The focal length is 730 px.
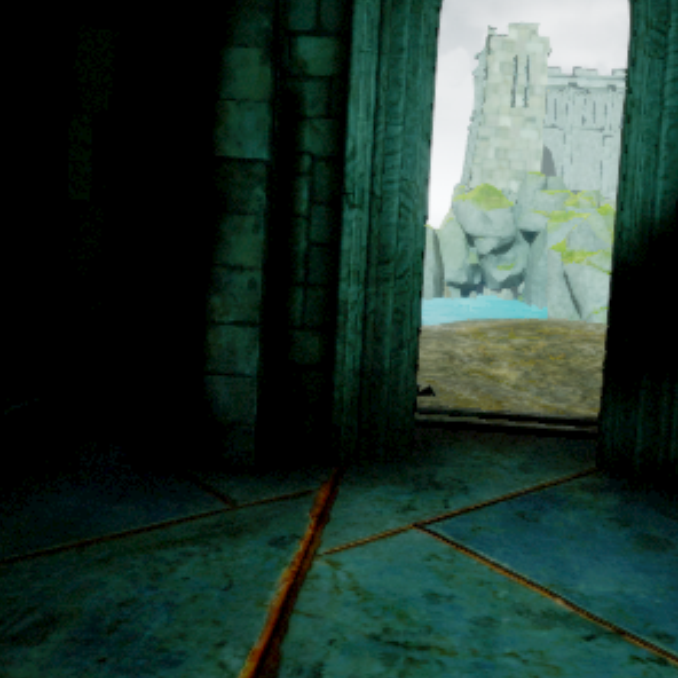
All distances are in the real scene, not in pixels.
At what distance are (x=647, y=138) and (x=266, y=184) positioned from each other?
248cm

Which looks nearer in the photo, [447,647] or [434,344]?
[447,647]

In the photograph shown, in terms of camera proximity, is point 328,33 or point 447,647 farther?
point 328,33

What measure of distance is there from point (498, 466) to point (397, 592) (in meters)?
1.83

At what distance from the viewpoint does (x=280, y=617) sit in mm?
3234

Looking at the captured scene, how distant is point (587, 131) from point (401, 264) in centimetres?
6994

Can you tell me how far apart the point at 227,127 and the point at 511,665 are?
10.9 ft

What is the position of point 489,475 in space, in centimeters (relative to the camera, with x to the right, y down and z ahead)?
(101, 87, 487)

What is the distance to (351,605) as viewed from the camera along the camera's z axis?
332 cm

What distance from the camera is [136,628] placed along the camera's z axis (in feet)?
10.3

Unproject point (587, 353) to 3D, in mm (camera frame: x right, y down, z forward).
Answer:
(4847, 232, 13918)

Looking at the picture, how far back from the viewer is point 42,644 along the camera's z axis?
9.93ft

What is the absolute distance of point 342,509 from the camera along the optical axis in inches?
169

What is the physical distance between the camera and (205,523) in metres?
4.08

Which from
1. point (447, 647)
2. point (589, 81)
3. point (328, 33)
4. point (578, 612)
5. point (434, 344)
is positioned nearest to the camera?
point (447, 647)

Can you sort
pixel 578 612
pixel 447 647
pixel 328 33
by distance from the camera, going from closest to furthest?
pixel 447 647, pixel 578 612, pixel 328 33

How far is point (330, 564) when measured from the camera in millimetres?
3670

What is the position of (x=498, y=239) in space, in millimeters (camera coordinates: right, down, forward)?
(12312, -7779, 54480)

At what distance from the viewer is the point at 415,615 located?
3.26m

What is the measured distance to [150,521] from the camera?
13.4 ft

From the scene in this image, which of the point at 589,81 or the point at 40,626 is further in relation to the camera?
the point at 589,81

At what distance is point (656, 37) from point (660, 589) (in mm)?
3274

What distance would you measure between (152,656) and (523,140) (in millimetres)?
58003
